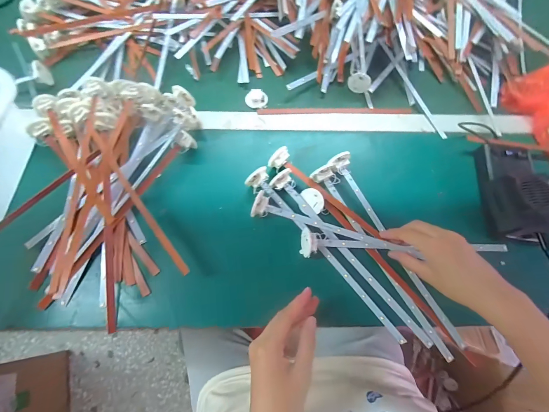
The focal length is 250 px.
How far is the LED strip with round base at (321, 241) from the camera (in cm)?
35.1
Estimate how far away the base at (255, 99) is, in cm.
45.5
